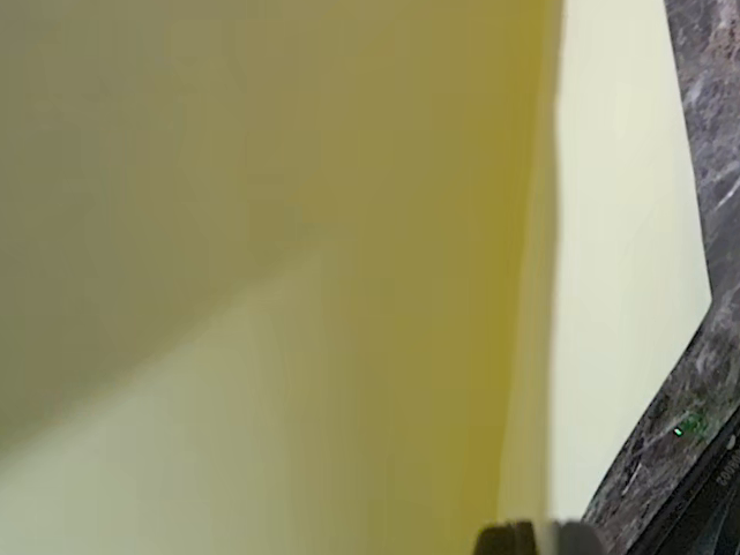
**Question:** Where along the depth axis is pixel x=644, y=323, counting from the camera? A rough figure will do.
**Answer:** Close to 0.22m.

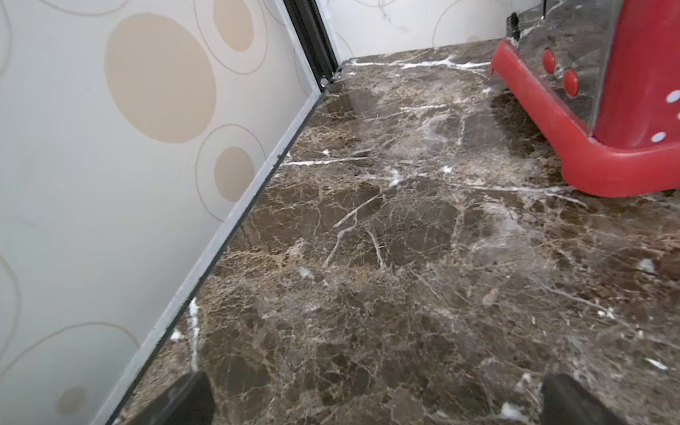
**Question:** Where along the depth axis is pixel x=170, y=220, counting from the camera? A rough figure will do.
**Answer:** Close to 0.34m.

